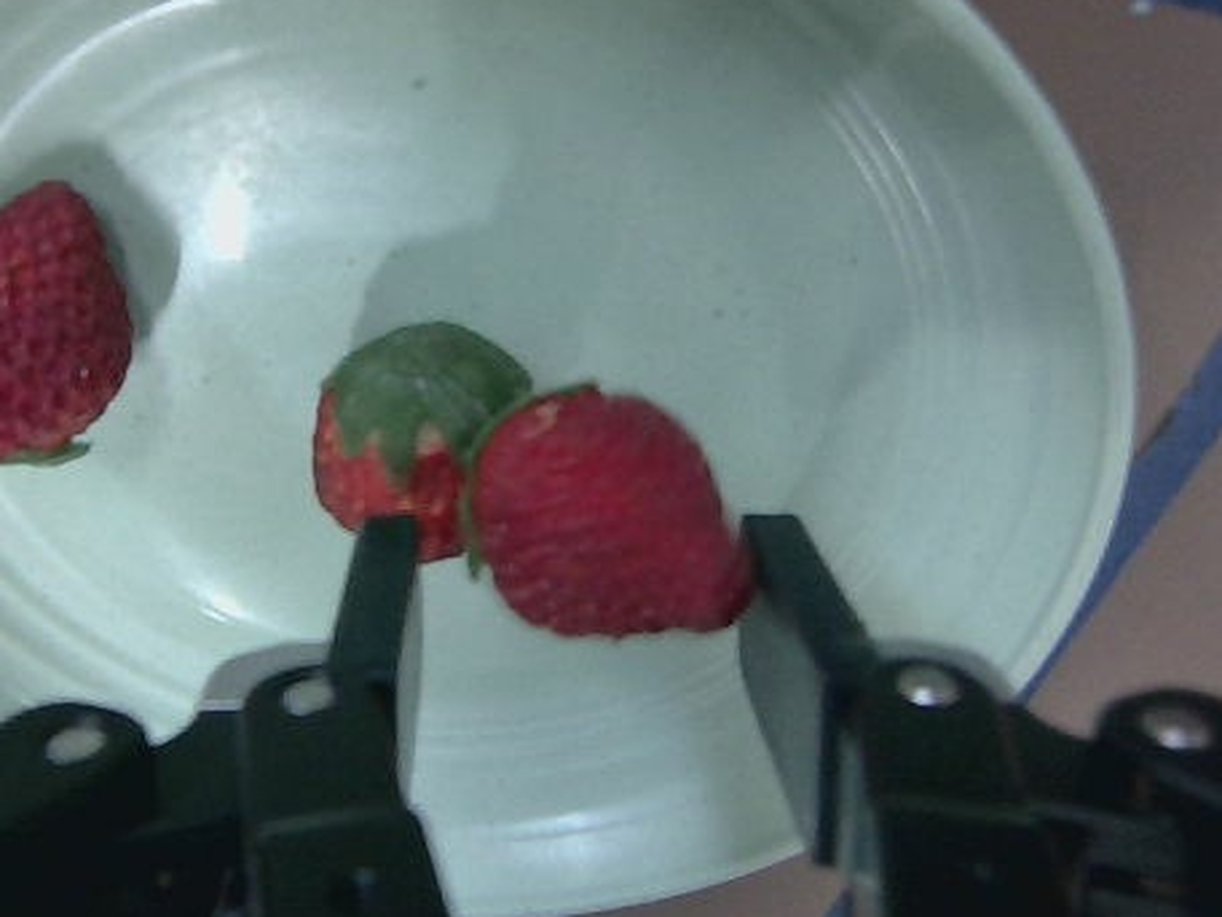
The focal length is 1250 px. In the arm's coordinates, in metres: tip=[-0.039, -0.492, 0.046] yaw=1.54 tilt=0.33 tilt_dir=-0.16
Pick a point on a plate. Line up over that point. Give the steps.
Plate: at (392, 36)
Where the gripper would land: (582, 423)
Offset right in the picture ≈ -0.024 m
Offset up in the picture ≈ 0.062 m
Picture right, in the arm's axes = (cos(yaw), sin(yaw)) = (cos(1.54), sin(1.54)) = (0.031, 1.000)
Picture up, in the arm's axes = (-sin(yaw), cos(yaw)) = (-1.000, 0.031)
Move = offset right · picture right + offset up · picture up = -0.024 · (0.031, 1.000) + 0.062 · (-1.000, 0.031) = (-0.063, -0.022) m
Goal = tip + move = (-0.039, -0.492) + (-0.063, -0.022) = (-0.102, -0.514) m
Distance to move = √((-0.063)² + (-0.022)²) = 0.067 m
Lined up before the move (within 0.02 m)? 0.067 ≥ 0.02, so no
